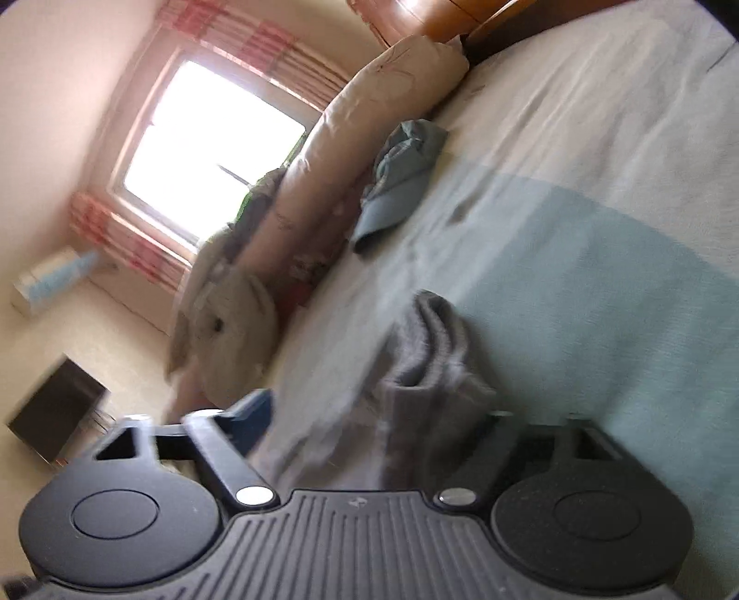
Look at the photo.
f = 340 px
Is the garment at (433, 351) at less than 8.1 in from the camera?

Yes.

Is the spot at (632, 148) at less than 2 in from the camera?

No.

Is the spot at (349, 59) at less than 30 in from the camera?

No.

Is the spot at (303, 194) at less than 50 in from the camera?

Yes.

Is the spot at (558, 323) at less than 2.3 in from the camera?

No.

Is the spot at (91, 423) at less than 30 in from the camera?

No.

